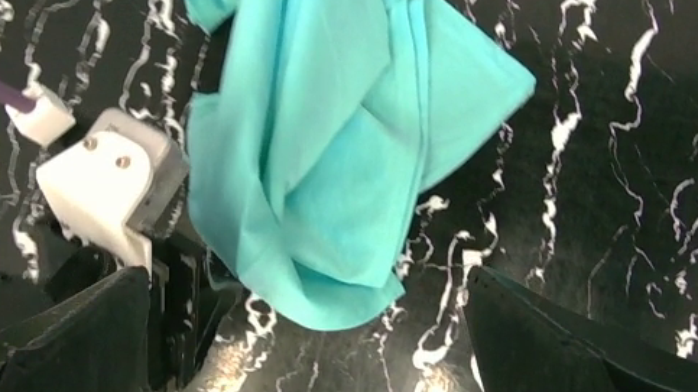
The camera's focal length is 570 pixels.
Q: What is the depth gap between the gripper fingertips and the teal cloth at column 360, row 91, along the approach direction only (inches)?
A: Approximately 9.5 inches.
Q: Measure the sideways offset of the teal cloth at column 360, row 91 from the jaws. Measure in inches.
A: Right: 1.5 inches.
